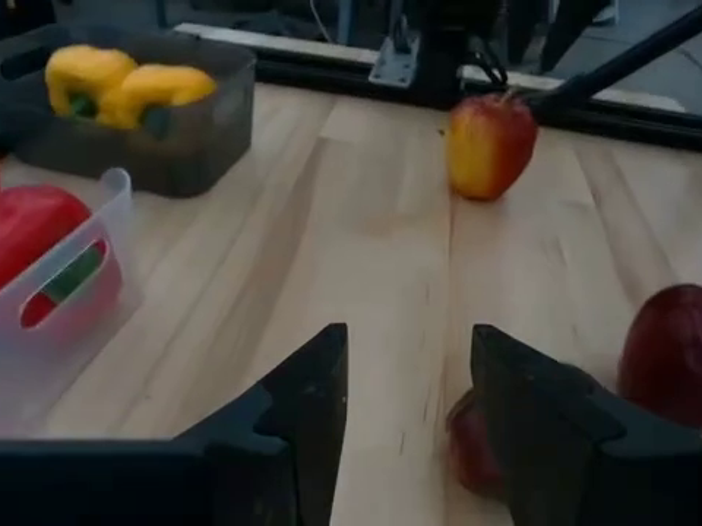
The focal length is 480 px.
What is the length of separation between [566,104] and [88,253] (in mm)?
525

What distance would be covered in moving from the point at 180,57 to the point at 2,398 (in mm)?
338

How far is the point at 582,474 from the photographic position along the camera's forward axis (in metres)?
0.06

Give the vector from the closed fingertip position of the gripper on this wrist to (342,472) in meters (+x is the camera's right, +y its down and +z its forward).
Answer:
(-0.019, 0.081, 0.119)

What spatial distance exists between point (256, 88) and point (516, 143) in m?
0.33

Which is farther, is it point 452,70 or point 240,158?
point 452,70

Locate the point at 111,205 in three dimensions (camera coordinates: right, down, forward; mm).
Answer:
(-123, -30, 250)

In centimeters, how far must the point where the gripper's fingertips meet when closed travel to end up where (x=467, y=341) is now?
19.8

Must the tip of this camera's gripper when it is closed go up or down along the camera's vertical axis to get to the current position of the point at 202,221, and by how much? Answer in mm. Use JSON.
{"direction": "up", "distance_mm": 52}

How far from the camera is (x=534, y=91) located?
58.5 cm

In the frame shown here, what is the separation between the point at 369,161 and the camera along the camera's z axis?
46.0cm

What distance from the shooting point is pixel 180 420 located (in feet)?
0.80

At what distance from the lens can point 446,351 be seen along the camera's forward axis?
0.946 feet

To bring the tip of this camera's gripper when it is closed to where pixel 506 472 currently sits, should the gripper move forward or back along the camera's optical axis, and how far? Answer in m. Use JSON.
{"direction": "back", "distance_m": 0.023}

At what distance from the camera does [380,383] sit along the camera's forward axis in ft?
0.88

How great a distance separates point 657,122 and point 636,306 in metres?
0.34

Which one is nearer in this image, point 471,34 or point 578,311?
point 578,311

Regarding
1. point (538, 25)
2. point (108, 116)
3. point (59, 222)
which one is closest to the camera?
point (59, 222)

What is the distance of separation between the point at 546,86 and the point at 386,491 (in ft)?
1.86

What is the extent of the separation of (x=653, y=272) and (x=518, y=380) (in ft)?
1.17

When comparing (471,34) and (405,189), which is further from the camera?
(471,34)

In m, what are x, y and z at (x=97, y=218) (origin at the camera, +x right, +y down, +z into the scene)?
(-0.127, -0.022, 0.242)

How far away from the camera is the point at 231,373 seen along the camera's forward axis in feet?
0.88

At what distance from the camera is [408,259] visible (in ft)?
1.16

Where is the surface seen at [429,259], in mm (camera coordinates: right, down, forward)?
(59, -3, 354)

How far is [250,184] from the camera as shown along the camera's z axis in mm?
413

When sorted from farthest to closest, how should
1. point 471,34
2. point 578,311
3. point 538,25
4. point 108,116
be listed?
1. point 471,34
2. point 108,116
3. point 538,25
4. point 578,311
